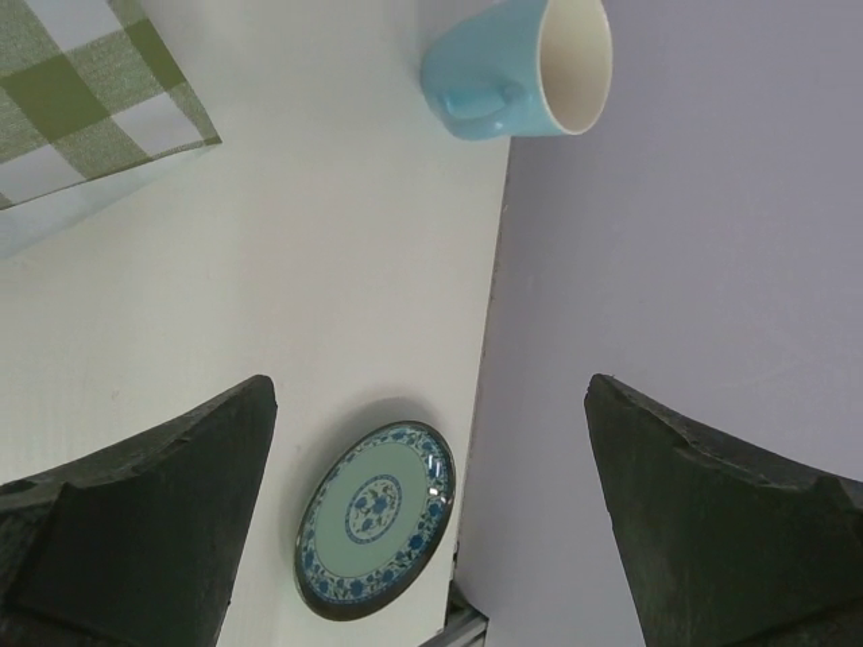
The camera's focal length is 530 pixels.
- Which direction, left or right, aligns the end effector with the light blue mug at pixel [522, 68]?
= right
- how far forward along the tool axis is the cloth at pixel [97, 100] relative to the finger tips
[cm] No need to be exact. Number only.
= 14
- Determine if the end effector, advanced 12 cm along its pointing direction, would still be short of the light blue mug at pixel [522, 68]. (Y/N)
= Y.
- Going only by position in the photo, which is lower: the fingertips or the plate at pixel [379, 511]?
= The plate at pixel [379, 511].
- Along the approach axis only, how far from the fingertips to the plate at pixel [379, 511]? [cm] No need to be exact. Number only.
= 6
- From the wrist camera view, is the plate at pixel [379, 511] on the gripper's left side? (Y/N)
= Y.
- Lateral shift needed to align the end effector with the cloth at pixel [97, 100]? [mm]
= left by 147
